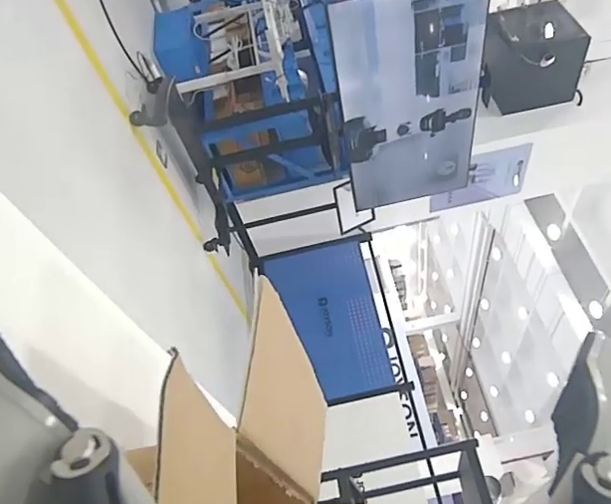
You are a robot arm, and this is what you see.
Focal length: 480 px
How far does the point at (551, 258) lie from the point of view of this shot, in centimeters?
About 524.8 cm.
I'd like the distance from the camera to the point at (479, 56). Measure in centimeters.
About 276.3 cm.
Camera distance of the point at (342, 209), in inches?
About 147.7 in.
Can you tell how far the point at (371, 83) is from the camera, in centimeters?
About 278.1 cm.
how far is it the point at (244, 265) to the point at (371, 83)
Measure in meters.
About 1.861 m.
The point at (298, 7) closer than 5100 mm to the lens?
Yes.
